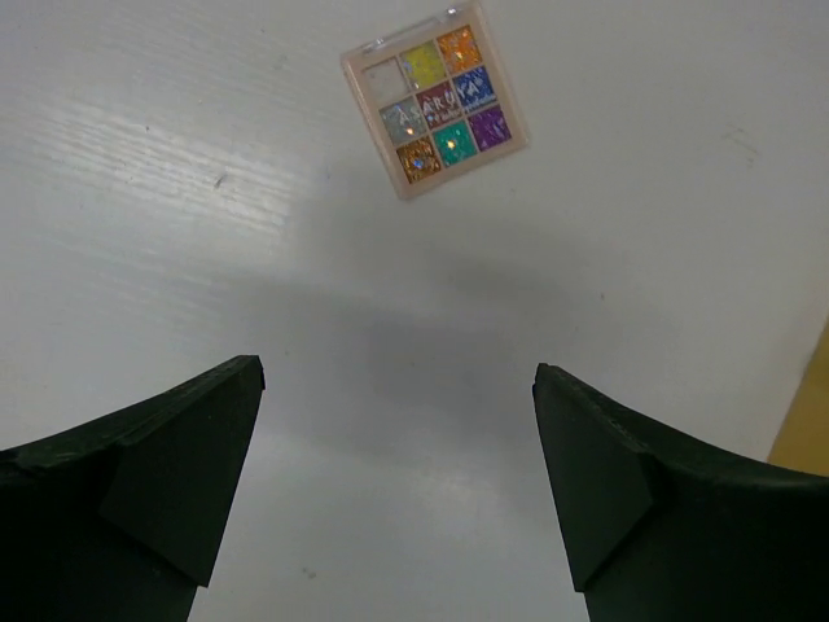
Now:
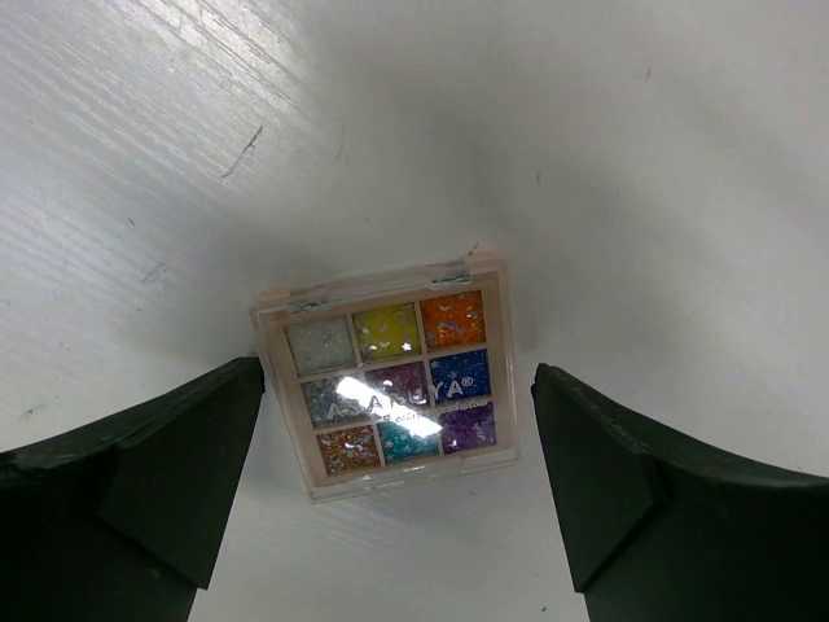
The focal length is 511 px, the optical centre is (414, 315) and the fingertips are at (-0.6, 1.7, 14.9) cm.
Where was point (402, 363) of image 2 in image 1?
[437, 84]
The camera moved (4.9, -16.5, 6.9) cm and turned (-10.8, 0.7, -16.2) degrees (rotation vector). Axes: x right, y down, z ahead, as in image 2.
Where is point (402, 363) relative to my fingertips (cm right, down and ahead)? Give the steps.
In image 1: (437, 84)
Lens distortion: small
With the camera's turn undone = (437, 84) rotated by (10.8, -0.7, 16.2) degrees = (518, -25)
Shift in y = -25 − 363 = -388 px
Pixels from centre = -25 − 315 = -340 px
Depth = (focal length × move down − pixels from centre × move ahead) ÷ shift = (511 × (-16.5) − (-340) × 6.9) ÷ (-388) = (-8431.5 − (-2346)) ÷ (-388) = -6085.5 ÷ (-388) = 15.7 cm
Right of the camera = (x − centre x) × depth ÷ focal length = (402 − 414) × 15.7 ÷ 511 = -0.4 cm
Down from the camera = (y − centre y) × depth ÷ focal length = (363 − 315) × 15.7 ÷ 511 = 1.5 cm
From the fingertips = (right, down, depth) − fingertips = (-0.4, 1.5, 15.7) − (-0.6, 1.7, 14.9) = (0.2, -0.2, 0.8) cm
Between the fingers? maybe
